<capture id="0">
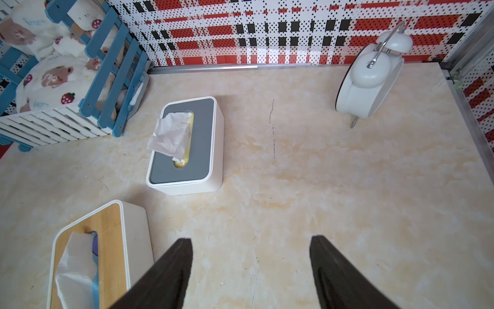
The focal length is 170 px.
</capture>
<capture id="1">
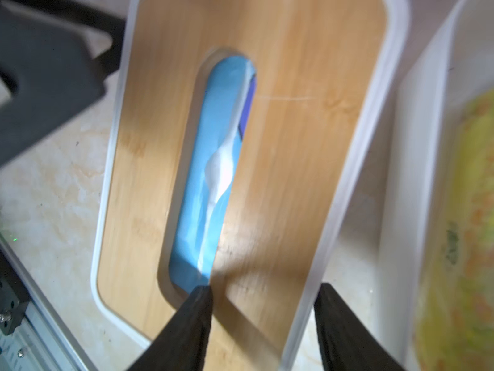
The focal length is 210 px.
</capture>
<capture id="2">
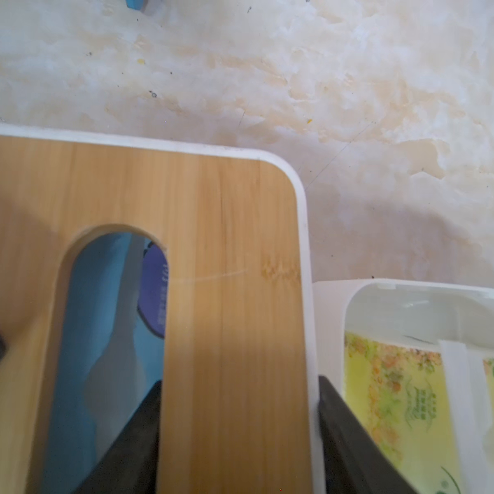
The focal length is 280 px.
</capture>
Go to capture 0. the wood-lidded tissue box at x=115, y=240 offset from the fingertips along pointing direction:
122 mm.
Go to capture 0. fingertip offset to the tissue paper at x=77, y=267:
Left by 241 mm, down by 154 mm and forward by 85 mm.
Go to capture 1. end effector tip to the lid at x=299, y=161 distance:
62 mm.
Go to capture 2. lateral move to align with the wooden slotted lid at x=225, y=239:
Left by 5 mm.
